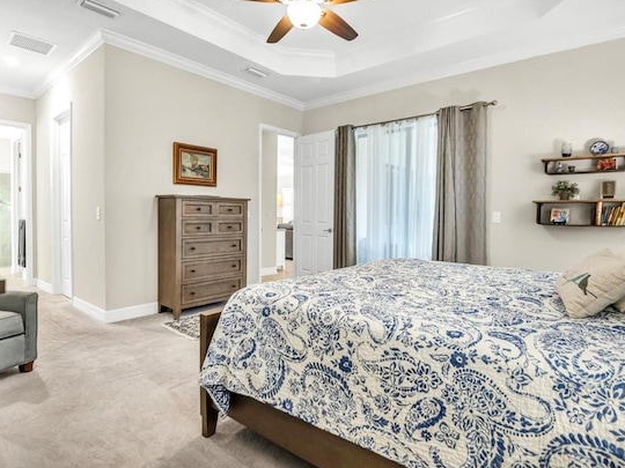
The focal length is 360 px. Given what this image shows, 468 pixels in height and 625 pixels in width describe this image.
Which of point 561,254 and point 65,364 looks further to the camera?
point 561,254

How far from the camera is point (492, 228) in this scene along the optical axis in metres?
3.84

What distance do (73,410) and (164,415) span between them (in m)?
0.52

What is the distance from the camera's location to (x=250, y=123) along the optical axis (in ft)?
15.9

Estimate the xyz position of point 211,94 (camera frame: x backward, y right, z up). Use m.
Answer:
(-4.35, -1.22, 1.68)

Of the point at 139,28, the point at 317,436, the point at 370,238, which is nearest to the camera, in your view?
the point at 317,436

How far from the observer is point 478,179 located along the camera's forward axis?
12.6 ft

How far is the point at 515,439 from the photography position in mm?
976

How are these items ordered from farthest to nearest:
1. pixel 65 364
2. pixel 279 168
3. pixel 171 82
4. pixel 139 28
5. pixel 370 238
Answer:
1. pixel 279 168
2. pixel 370 238
3. pixel 171 82
4. pixel 139 28
5. pixel 65 364

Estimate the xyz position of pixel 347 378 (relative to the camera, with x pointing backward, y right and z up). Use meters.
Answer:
(-1.30, 0.13, -0.52)

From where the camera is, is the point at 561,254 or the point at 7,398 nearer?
the point at 7,398

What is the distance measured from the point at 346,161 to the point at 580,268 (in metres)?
3.51

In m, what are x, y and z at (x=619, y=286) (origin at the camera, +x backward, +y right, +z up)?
(-1.33, 1.12, -0.19)

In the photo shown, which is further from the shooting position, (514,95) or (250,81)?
(250,81)

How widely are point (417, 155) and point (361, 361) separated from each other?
348cm

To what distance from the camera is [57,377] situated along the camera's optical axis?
237 cm

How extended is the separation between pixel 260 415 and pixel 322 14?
8.61ft

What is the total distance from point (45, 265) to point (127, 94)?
2810mm

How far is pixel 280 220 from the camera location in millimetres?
11495

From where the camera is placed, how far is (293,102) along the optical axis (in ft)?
17.6

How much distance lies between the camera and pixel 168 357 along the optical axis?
8.96ft

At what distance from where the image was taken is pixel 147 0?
10.2 ft

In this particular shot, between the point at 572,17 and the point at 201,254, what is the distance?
13.2 feet
